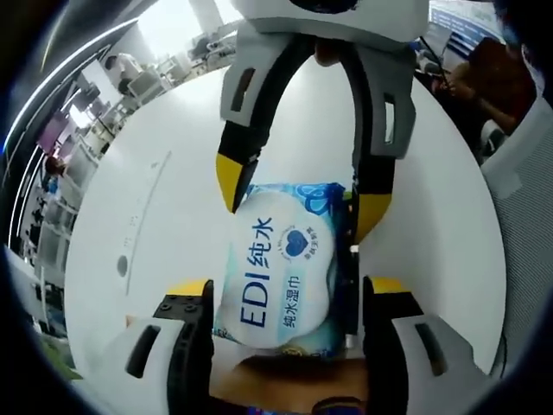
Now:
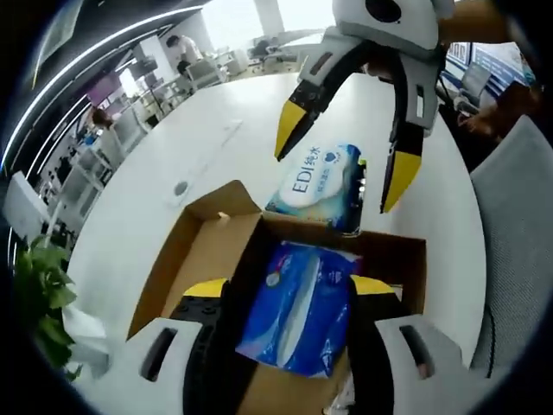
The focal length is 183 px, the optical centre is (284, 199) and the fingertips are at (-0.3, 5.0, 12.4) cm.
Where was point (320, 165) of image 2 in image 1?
[281, 266]
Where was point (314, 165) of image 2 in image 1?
[267, 267]
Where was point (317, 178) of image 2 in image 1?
[279, 297]
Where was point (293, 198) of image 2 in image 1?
[246, 338]
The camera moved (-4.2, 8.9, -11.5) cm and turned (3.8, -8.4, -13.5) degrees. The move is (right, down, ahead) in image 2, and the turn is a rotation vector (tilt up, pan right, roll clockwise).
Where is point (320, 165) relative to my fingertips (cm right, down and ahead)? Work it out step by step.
Match in image 1: (281, 266)
Lens distortion: small
Corrected for the turn = (281, 266) rotated by (-3.8, 8.4, 13.5) degrees = (290, 281)
Disparity in y = 281 − 165 = 116 px
Pixels from centre = 281 − 199 = 82 px
Depth = (focal length × move down − pixels from centre × move ahead) / disparity = (183 × 8.9 − 82 × (-11.5)) / 116 = (1628.7 − (-943)) / 116 = 2571.7 / 116 = 22.2 cm
Right of the camera ≈ 4.6 cm
Down from the camera ≈ -4.3 cm
Offset = (right, down, depth) − fingertips = (4.6, -4.3, 22.2) − (-0.3, 5.0, 12.4) = (4.9, -9.3, 9.8) cm
Between the fingers? no
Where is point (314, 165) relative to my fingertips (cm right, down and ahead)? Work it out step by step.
Match in image 1: (267, 267)
Lens distortion: small
Corrected for the turn = (267, 267) rotated by (-3.8, 8.4, 13.5) degrees = (276, 278)
Disparity in y = 278 − 165 = 113 px
Pixels from centre = 278 − 199 = 79 px
Depth = (focal length × move down − pixels from centre × move ahead) / disparity = (183 × 8.9 − 79 × (-11.5)) / 113 = (1628.7 − (-908.5)) / 113 = 2537.2 / 113 = 22.5 cm
Right of the camera = (x − centre x) × depth / focal length = (314 − 284) × 22.5 / 183 = 3.7 cm
Down from the camera = (y − centre y) × depth / focal length = (165 − 199) × 22.5 / 183 = -4.2 cm
Offset = (right, down, depth) − fingertips = (3.7, -4.2, 22.5) − (-0.3, 5.0, 12.4) = (4.0, -9.2, 10.1) cm
Between the fingers? no
